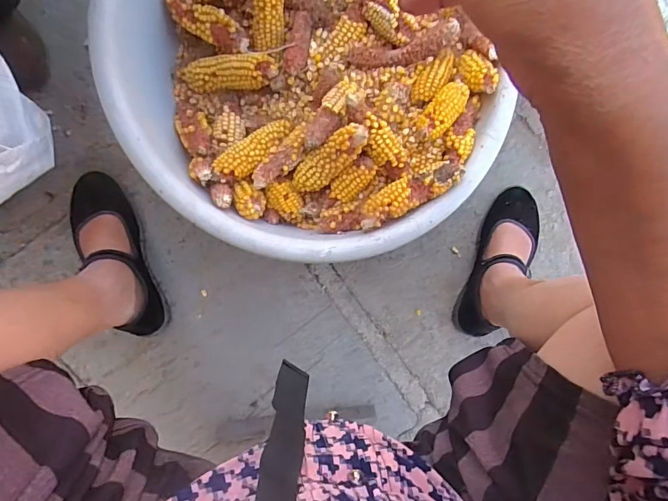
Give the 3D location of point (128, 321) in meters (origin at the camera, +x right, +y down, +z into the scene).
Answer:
(-0.275, 0.096, 0.577)

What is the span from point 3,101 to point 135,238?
0.219m

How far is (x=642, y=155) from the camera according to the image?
0.147 metres

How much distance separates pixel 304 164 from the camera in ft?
1.722

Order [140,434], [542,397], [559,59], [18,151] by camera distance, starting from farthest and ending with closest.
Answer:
[18,151] > [140,434] > [542,397] > [559,59]

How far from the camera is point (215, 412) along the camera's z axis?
65.7cm

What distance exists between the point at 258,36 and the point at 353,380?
0.506 m

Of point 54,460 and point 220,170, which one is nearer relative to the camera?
point 54,460

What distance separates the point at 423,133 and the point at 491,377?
0.294 metres

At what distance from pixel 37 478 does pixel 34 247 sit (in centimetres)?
47.2

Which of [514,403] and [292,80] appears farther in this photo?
[292,80]

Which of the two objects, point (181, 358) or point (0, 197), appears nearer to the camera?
point (0, 197)

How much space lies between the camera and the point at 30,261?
25.61 inches

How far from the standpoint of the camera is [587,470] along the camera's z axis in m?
0.246

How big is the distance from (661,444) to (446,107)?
0.419 m

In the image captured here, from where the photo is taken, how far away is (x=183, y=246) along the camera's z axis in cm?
65.1

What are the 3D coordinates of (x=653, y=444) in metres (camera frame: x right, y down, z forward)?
(0.142, 0.086, 0.180)

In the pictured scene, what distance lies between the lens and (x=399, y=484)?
292mm

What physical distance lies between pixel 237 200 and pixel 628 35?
44.5 centimetres

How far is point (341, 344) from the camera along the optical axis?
66.8cm

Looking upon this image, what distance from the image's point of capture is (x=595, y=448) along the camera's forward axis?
0.245m

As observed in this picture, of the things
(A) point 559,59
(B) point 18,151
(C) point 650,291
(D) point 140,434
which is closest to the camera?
(A) point 559,59

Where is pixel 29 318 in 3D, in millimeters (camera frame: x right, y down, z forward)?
(-281, 64, 400)
